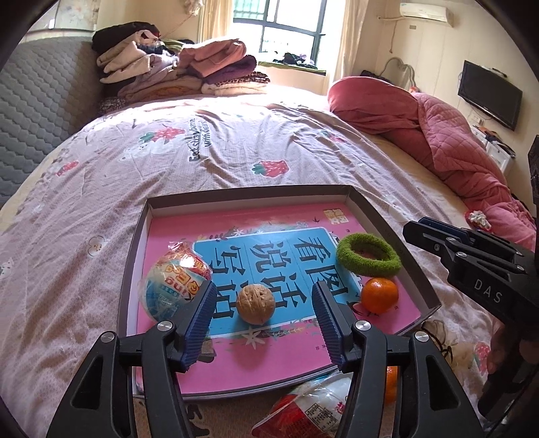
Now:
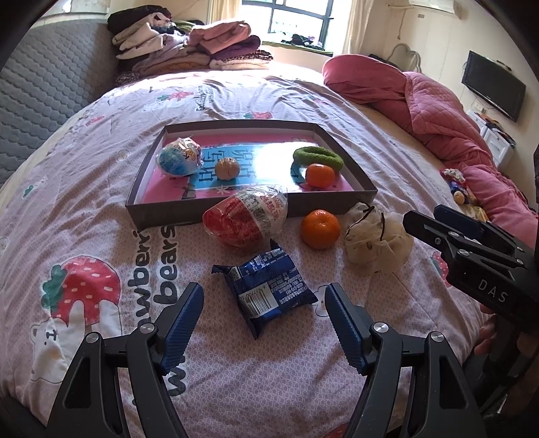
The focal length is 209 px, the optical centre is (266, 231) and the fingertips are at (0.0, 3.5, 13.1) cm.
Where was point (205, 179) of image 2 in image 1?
[222, 314]
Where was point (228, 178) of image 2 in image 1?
[260, 323]
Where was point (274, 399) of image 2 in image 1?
out of view
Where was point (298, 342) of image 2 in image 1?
out of view
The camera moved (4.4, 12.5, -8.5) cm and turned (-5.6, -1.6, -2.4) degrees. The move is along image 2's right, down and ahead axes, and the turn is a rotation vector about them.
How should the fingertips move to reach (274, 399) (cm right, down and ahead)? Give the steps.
Same point in image 1: out of view, so can't triangulate
Depth ≈ 11.9 cm
Right of the camera ≈ 0.6 cm
Down from the camera ≈ 12.6 cm
Offset = (right, down, depth) - fingertips = (0.6, 12.6, 11.9) - (0.0, 3.5, 13.1) = (0.6, 9.1, -1.2) cm
Between the fingers? no
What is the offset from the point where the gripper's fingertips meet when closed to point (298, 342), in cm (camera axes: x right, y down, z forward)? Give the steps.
Same point in image 1: out of view, so can't triangulate
Depth ≈ 15.4 cm
Right of the camera ≈ 2.6 cm
Down from the camera ≈ 9.3 cm
Offset = (right, down, depth) - fingertips = (2.6, 9.3, 15.4) - (0.0, 3.5, 13.1) = (2.6, 5.8, 2.3) cm
Between the fingers? no
